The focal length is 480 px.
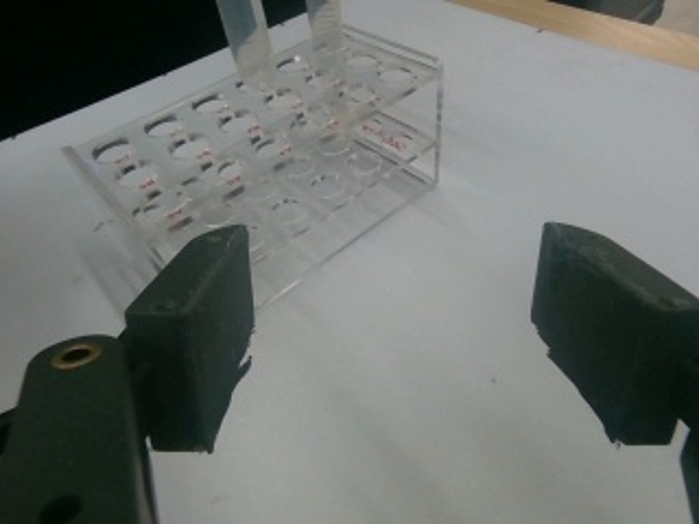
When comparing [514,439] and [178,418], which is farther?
[514,439]

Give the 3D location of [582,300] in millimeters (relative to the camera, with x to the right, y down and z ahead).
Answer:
(42, 7, 85)

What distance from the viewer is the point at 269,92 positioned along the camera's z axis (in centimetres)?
22.4

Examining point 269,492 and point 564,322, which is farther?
point 269,492

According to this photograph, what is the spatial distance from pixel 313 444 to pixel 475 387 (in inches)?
2.62

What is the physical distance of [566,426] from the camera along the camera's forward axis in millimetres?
173

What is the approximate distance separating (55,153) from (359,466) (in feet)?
1.00

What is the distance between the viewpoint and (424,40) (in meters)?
0.40

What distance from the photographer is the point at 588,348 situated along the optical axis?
0.272ft

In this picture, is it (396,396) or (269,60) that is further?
(269,60)

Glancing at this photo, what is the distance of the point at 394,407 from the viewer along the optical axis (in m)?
0.18

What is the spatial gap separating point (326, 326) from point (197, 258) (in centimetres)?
13.2

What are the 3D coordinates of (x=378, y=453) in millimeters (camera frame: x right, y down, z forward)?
(11, 70, 174)

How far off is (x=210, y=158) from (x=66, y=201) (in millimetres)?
157

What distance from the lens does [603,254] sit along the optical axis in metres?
0.08

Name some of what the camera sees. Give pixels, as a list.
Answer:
- clear rack (258, 164)

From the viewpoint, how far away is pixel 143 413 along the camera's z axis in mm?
64

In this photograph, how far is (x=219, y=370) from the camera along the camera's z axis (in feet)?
0.27
